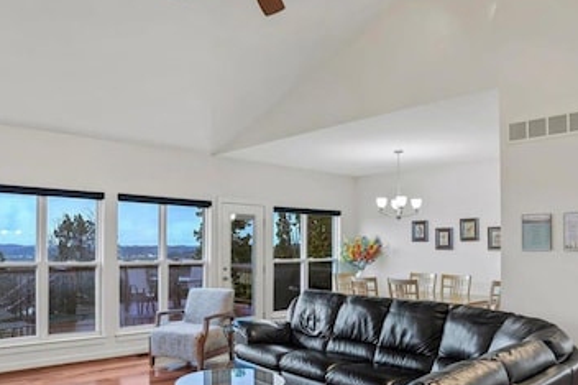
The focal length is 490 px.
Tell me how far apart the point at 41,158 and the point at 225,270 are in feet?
9.60

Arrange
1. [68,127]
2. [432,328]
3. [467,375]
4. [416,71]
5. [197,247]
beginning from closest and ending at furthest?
[467,375] → [432,328] → [416,71] → [68,127] → [197,247]

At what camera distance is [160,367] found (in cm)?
563

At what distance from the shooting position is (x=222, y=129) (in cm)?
685

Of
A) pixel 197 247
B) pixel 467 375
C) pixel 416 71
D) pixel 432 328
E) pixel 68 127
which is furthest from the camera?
pixel 197 247

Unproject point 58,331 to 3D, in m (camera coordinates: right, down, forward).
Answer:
(-2.85, 1.72, 5.90)

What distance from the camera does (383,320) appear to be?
4.25 meters

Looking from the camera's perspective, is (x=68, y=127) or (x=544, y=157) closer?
(x=544, y=157)

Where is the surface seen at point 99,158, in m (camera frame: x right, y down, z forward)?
(-2.42, -0.40, 6.37)

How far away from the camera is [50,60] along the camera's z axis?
4.93m

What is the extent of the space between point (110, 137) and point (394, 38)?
3642 millimetres

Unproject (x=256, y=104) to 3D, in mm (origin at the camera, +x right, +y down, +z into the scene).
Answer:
(-411, -1092, 6480)

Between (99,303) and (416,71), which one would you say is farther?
(99,303)

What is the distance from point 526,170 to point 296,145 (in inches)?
127

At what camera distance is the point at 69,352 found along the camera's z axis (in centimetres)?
588

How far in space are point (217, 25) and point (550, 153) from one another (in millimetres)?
3304

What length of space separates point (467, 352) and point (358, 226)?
19.3 feet

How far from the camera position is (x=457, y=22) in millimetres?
4737

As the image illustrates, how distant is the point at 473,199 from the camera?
7.70m

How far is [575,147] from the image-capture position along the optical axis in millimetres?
3907

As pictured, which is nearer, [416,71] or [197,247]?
[416,71]

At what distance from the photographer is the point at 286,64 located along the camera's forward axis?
5.91 m

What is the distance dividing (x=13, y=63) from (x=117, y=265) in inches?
106
